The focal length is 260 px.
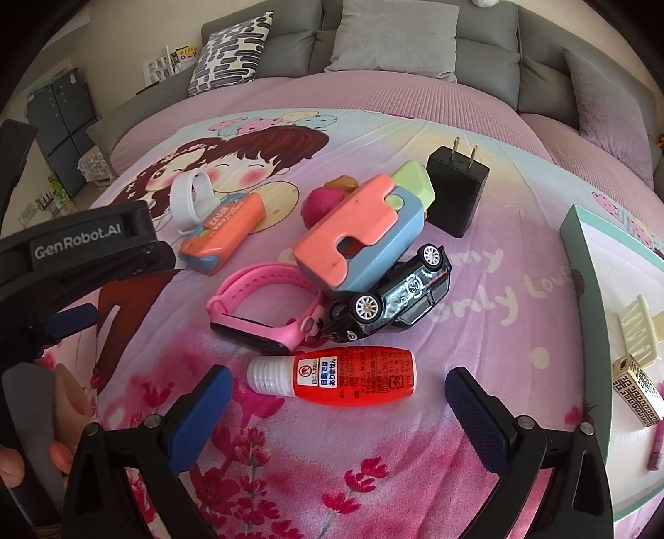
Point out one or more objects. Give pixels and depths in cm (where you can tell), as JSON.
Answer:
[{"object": "black toy car", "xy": [394, 294], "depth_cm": 10.8}, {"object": "tray", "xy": [585, 290]}, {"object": "magenta ball", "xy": [324, 203], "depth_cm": 14.1}, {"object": "cream hair clip", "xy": [639, 327]}, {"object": "pink-and-blue toy block", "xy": [356, 236], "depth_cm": 11.7}, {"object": "white band", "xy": [191, 199]}]

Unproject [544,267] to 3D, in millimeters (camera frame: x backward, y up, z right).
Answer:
(-140, 19, 152)

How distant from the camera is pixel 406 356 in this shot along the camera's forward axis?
0.338 feet

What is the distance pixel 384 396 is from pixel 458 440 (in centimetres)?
4.5

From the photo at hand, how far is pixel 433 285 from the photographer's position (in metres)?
0.116

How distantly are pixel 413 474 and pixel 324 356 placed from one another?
6.9 cm

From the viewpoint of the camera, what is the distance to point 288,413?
0.357ft

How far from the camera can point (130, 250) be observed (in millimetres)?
69

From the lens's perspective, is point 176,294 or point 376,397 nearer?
point 376,397

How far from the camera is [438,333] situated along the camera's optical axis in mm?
127

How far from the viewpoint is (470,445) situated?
0.301 ft

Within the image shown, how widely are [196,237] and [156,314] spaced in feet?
0.198

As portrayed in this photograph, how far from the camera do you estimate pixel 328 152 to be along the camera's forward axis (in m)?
0.226

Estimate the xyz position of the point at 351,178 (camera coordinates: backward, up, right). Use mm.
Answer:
(-148, 71, 9)

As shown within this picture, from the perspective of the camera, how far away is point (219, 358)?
0.125 meters

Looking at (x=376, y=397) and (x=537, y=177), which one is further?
(x=537, y=177)

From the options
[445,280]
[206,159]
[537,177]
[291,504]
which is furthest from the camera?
[206,159]

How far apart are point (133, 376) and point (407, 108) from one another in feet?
1.610
